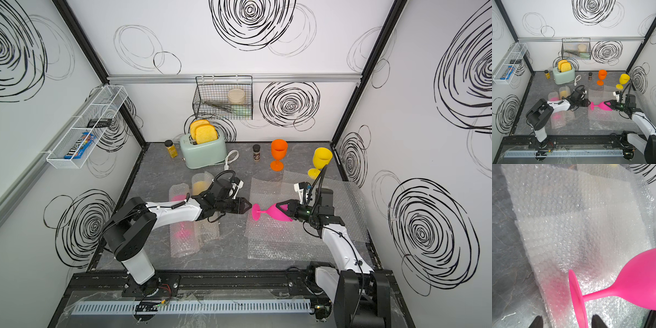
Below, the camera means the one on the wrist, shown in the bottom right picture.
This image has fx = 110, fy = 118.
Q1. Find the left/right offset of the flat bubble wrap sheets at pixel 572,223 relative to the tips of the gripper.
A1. 0.9 cm right.

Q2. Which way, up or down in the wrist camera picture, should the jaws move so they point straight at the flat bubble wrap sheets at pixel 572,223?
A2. Direction: up.

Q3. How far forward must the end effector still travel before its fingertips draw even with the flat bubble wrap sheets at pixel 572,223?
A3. Still 13.5 cm.

